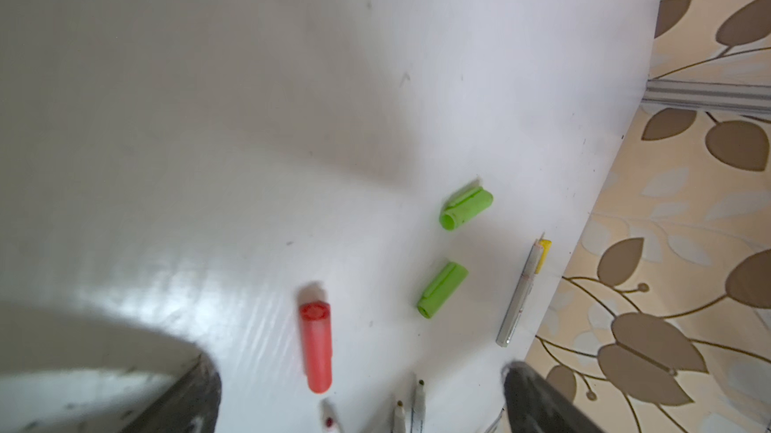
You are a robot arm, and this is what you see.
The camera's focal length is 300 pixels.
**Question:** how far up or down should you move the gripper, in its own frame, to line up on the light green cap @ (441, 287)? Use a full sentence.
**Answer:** For the arm to point straight at the light green cap @ (441, 287), its up/down shift in the gripper frame is 3.5 cm down.

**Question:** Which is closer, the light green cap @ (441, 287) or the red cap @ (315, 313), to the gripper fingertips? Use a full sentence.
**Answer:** The hand is nearer to either the light green cap @ (441, 287) or the red cap @ (315, 313), and that one is the red cap.

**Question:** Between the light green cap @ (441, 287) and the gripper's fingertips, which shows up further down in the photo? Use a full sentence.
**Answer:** The gripper's fingertips are further down in the photo.

